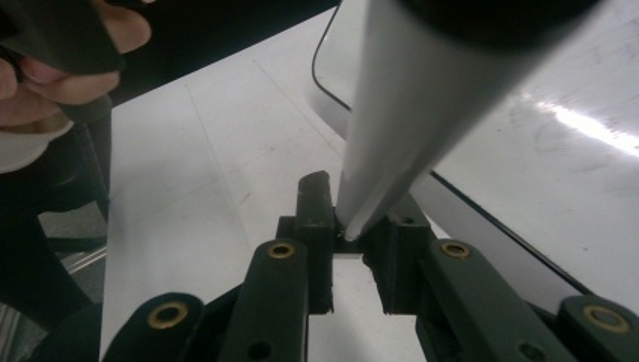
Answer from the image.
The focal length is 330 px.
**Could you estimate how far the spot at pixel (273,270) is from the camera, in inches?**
2.5 in

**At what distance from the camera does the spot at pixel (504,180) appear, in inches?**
6.1 in

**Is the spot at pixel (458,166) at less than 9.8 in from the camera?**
Yes

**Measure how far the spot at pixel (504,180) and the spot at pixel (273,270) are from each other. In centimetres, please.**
13.5 cm

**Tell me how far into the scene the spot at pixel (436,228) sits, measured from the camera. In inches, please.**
7.7 in

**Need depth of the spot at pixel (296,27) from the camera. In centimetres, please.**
46.6 cm

